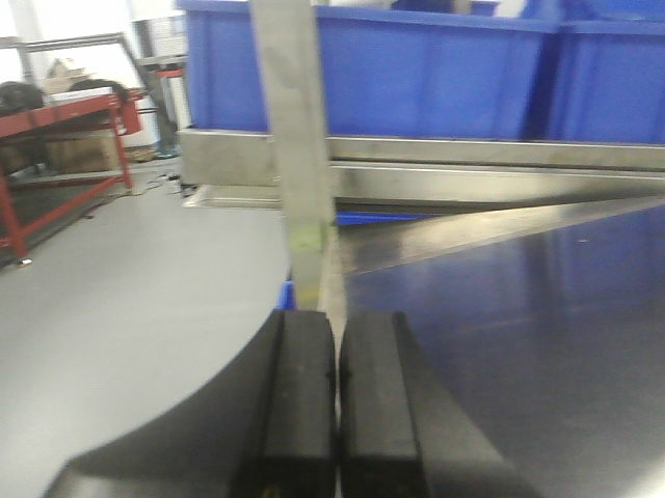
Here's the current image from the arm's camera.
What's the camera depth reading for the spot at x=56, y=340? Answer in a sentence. The depth of the spot at x=56, y=340 is 186.3cm.
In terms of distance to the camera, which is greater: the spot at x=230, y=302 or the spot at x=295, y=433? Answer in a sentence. When the spot at x=230, y=302 and the spot at x=295, y=433 are compared by camera distance, the farther is the spot at x=230, y=302.
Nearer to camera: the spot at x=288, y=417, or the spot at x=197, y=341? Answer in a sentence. Of the spot at x=288, y=417 and the spot at x=197, y=341, the camera is closer to the spot at x=288, y=417.
